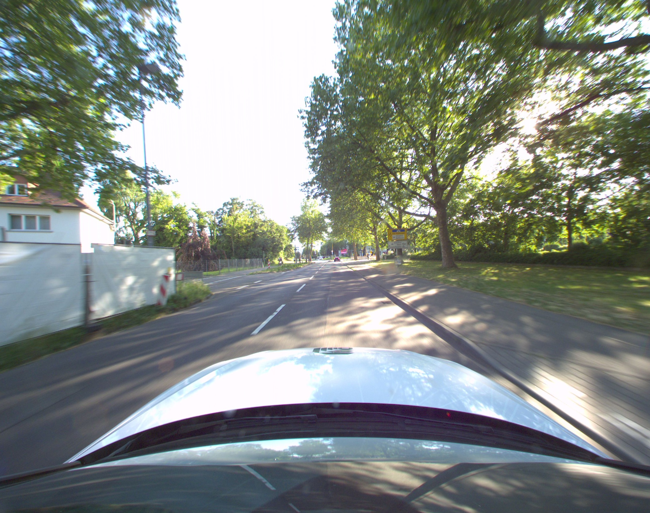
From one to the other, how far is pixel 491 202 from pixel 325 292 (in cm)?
2677

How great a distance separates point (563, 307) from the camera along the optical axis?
562 cm

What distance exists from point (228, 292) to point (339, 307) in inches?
271

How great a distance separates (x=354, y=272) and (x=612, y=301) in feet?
56.9

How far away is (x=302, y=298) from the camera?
8.70 meters

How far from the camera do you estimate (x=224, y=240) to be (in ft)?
194

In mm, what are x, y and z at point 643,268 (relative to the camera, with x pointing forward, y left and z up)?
(12624, -16290, -714)

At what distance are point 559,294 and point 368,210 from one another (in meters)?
25.7

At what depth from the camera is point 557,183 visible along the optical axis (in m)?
23.4

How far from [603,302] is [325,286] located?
943 cm

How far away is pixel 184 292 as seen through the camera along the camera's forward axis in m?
9.30

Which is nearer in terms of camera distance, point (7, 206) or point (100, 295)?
point (100, 295)

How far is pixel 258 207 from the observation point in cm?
6725

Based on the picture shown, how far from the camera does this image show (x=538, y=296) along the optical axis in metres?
6.97

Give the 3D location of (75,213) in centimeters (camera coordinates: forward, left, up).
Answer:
(2319, 2420, 389)

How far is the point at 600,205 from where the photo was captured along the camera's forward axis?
19541 millimetres

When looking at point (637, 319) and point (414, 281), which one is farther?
point (414, 281)

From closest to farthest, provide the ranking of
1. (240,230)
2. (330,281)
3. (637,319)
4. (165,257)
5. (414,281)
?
1. (637,319)
2. (165,257)
3. (414,281)
4. (330,281)
5. (240,230)

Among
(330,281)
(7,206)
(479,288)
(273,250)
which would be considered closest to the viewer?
(479,288)

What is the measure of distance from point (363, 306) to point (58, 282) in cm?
706

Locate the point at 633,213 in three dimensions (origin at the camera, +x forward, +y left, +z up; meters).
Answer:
(14.19, -17.74, 2.40)

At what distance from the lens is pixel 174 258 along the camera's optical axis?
8.98 m

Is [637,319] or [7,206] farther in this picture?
[7,206]
